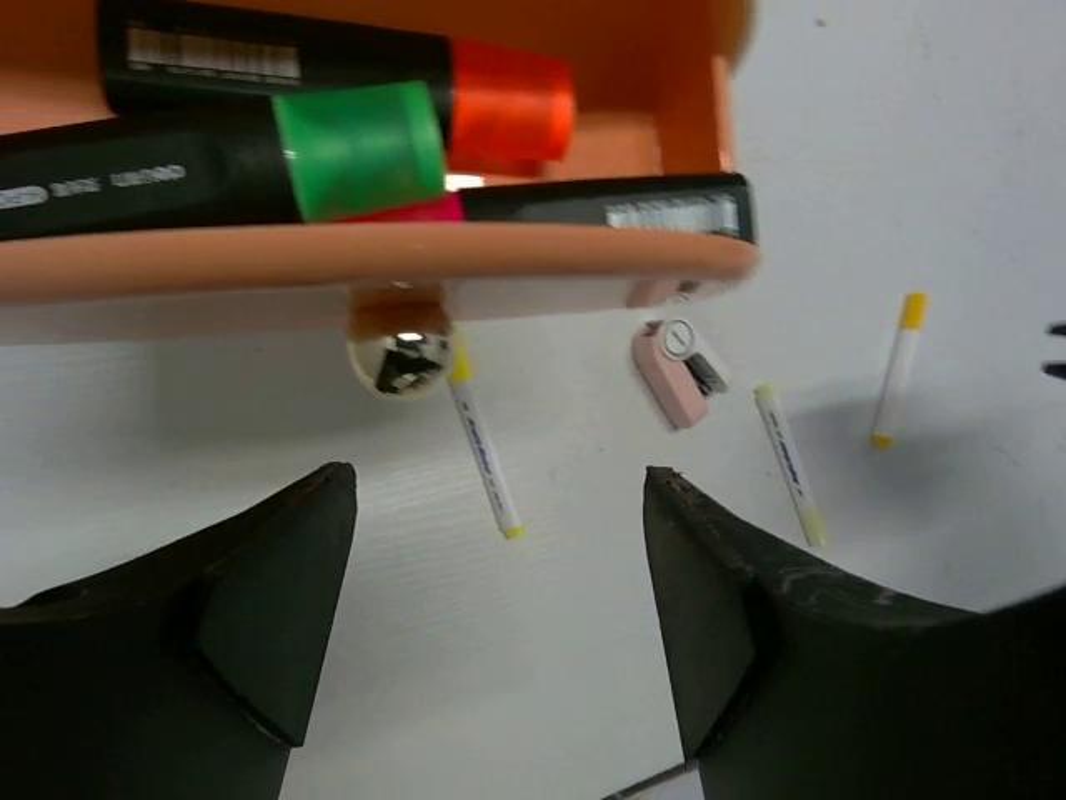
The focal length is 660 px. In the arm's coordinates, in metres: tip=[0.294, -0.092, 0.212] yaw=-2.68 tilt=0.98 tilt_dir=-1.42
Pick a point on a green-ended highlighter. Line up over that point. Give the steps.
Green-ended highlighter: pixel (317, 157)
Where the gripper would land: (347, 448)
Error right in the picture ≈ -0.040 m
Error up in the picture ≈ 0.069 m
Picture right, in the arm's axes = (cos(yaw), sin(yaw)) = (cos(-2.68), sin(-2.68)) = (-0.895, -0.445)
Picture up, in the arm's axes = (-sin(yaw), cos(yaw)) = (0.445, -0.895)
Move = error right * picture right + error up * picture up = -0.040 * (-0.895, -0.445) + 0.069 * (0.445, -0.895) = (0.067, -0.044) m
New position = tip + move = (0.294, -0.092) + (0.067, -0.044) = (0.361, -0.136) m
Length of the move = sqrt(0.067^2 + (-0.044)^2) = 0.080 m
Lined up before moving (within 0.02 m)? 0.080 >= 0.02, so no
